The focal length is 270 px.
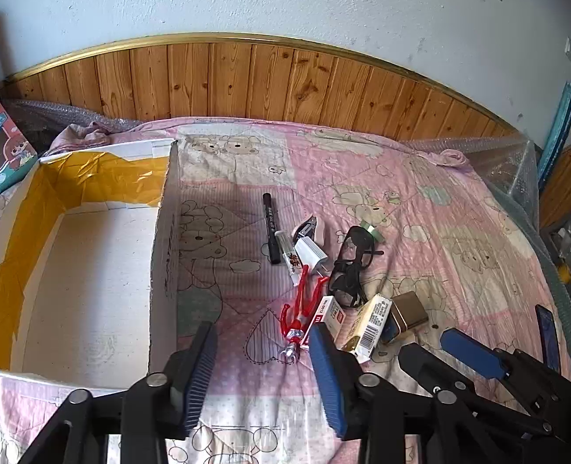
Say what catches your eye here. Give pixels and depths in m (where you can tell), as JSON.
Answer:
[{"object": "white charger", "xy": [311, 256], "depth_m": 0.349}, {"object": "container", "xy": [163, 242]}, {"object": "pink quilted bedspread", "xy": [417, 189], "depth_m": 0.569}, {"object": "black marker", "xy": [271, 229], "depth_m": 0.386}]

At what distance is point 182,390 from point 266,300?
25.7 cm

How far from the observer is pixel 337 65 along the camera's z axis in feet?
1.743

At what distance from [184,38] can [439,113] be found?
67.1 cm

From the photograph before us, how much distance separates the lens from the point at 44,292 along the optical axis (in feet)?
0.821

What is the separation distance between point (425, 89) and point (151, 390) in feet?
2.575

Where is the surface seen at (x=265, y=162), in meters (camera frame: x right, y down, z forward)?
(-0.037, -0.137, 0.522)

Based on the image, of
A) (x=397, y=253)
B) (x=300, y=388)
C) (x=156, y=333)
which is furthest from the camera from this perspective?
(x=397, y=253)

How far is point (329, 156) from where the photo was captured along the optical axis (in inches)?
22.99

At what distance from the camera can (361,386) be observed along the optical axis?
0.241ft

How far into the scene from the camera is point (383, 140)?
2.223 ft

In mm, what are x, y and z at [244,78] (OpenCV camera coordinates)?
(-83, -350, 537)

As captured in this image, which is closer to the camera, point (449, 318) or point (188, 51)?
point (449, 318)

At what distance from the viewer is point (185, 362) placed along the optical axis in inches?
3.17

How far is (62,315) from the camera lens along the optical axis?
242 millimetres

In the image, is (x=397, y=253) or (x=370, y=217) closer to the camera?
(x=397, y=253)

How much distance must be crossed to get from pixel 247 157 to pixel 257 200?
0.131 meters

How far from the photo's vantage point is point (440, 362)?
0.121 meters
